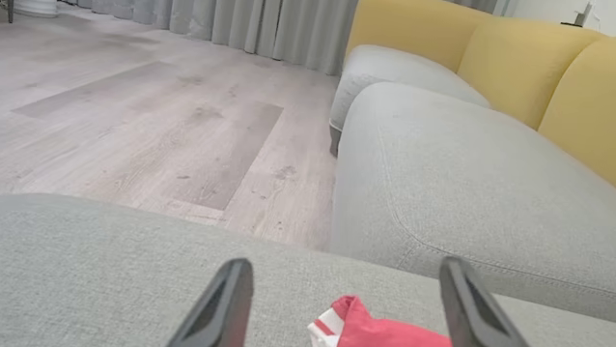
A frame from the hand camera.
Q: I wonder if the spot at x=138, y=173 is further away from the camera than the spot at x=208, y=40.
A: No
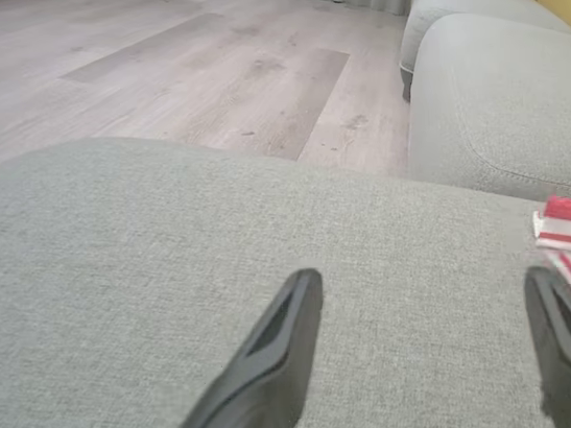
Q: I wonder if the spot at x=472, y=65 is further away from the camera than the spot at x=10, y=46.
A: No
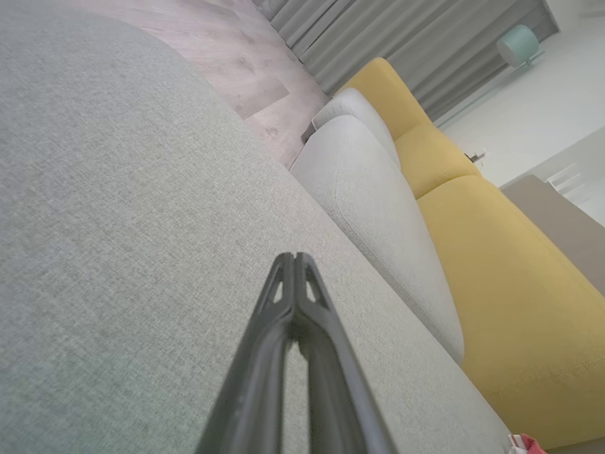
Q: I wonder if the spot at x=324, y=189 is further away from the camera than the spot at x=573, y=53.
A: No
